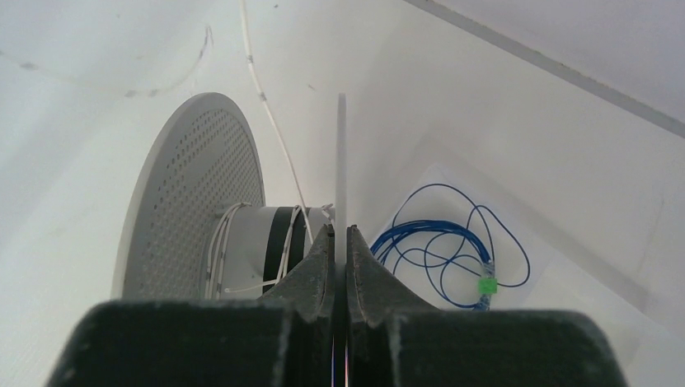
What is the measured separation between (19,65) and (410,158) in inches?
19.58

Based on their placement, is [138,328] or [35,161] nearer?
[138,328]

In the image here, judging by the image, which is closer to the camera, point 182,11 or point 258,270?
point 258,270

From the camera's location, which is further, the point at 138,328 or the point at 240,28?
the point at 240,28

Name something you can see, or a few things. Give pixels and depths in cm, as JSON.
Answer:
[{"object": "green tag", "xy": [486, 285], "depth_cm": 36.4}, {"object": "perforated flange", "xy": [190, 193], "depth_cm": 14.6}]

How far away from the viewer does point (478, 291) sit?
14.52 inches

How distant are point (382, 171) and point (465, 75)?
0.169 metres

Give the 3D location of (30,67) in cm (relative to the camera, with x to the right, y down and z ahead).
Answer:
(-38.8, -15.7, 44.0)

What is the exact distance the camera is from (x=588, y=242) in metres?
0.393

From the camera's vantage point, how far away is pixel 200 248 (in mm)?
155

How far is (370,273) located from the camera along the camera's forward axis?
0.094 meters

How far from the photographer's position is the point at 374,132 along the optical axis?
0.424 meters

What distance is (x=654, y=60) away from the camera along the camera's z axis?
1.300ft

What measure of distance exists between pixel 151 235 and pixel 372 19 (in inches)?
17.24

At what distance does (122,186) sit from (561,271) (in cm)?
50.0

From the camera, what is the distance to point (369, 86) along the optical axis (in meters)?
0.440

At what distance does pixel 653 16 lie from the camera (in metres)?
0.359

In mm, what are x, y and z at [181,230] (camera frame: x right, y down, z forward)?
(-63, 15, 138)
